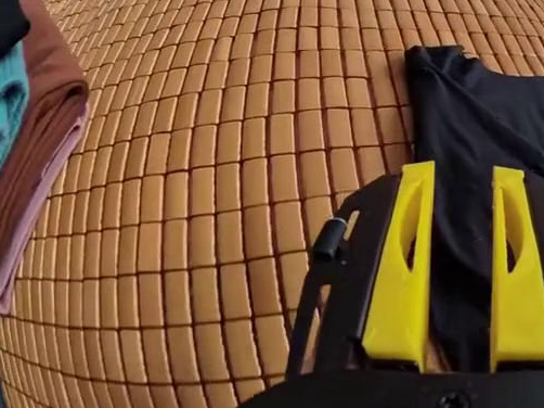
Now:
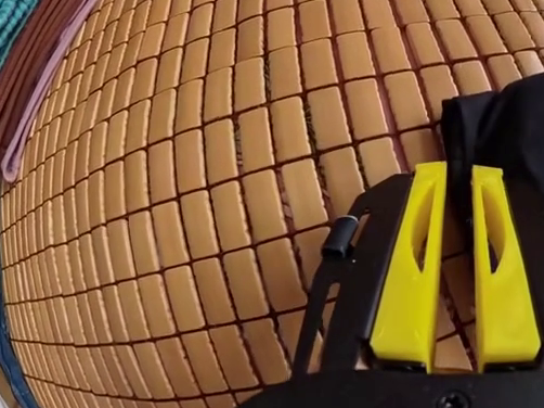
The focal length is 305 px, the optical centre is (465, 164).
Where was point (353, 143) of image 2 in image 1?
hidden
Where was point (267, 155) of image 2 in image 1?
hidden
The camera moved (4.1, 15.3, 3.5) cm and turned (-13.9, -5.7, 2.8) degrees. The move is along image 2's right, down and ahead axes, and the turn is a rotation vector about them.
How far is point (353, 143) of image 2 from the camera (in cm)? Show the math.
Same point in image 1: hidden, so can't triangulate
Depth by eye ≈ 19.8 cm
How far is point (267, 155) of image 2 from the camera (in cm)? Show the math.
Same point in image 1: hidden, so can't triangulate
Depth by eye ≈ 18.0 cm
